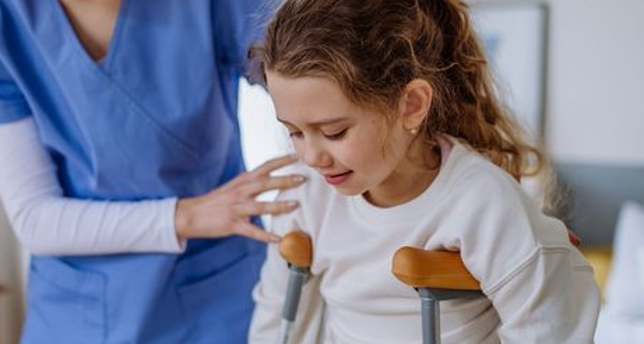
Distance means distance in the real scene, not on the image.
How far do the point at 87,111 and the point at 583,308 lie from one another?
0.61 metres

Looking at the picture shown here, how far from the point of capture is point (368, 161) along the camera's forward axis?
798mm

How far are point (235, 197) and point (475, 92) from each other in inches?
11.5

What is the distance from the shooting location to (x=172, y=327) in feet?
3.43

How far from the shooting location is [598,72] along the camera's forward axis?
256cm

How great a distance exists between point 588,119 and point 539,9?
16.3 inches

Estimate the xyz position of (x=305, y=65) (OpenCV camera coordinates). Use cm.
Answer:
(-2, -10, 78)

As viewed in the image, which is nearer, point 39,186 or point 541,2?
point 39,186

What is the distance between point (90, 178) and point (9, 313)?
1.40 metres

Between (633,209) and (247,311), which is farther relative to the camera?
(633,209)

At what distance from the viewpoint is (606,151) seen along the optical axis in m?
2.74

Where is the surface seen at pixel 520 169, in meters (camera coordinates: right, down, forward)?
(0.22, 0.00, 0.92)

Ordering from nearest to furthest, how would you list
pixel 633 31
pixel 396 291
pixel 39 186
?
pixel 396 291, pixel 39 186, pixel 633 31

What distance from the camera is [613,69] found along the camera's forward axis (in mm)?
2562

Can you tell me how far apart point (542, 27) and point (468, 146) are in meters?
1.86

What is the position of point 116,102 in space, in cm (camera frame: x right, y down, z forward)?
(-25, -9, 100)

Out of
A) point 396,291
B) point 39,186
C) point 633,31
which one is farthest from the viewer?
point 633,31

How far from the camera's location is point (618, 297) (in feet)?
8.74

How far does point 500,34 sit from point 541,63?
0.63ft

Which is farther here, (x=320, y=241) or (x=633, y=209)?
(x=633, y=209)

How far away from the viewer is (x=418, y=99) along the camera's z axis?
81 cm

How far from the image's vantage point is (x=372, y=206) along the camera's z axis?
89 centimetres

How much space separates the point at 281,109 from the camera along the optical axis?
802 mm
